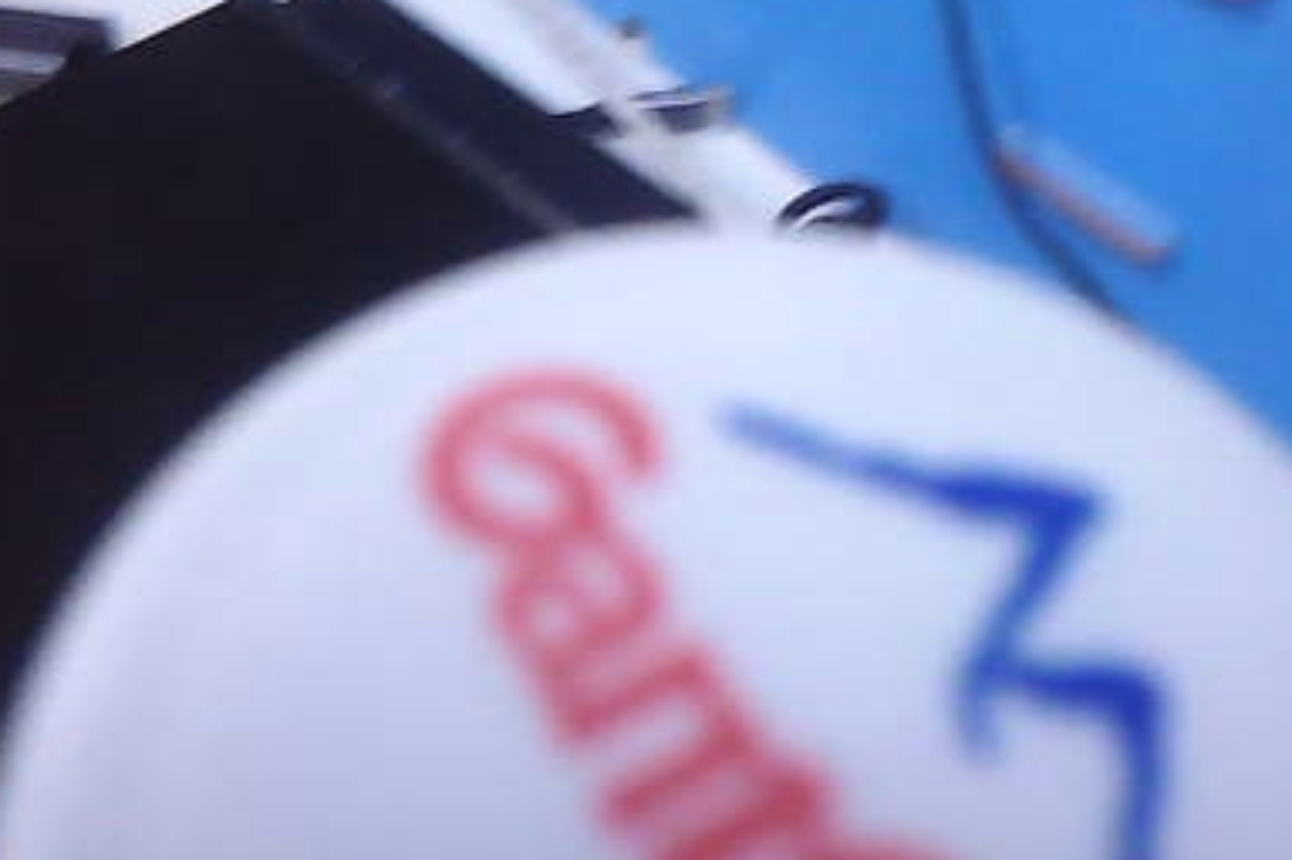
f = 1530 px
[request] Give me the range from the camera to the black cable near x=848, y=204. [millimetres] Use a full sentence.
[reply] Seen from the camera, the black cable near x=848, y=204 lies at a depth of 334 mm.
